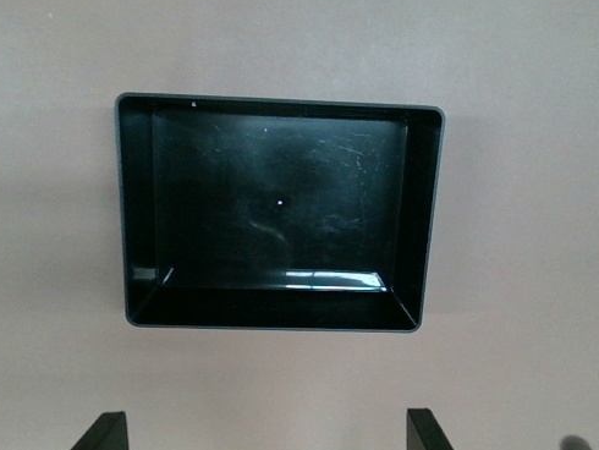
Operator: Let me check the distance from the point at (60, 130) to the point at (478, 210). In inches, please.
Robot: 20.2 inches.
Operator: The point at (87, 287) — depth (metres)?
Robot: 0.601 metres.
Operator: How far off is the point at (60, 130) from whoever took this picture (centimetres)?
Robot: 55.6 centimetres.
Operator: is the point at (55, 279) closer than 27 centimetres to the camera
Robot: Nope.
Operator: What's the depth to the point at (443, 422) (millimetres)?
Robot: 658 millimetres.
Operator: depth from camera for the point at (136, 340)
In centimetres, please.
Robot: 61.9 centimetres.
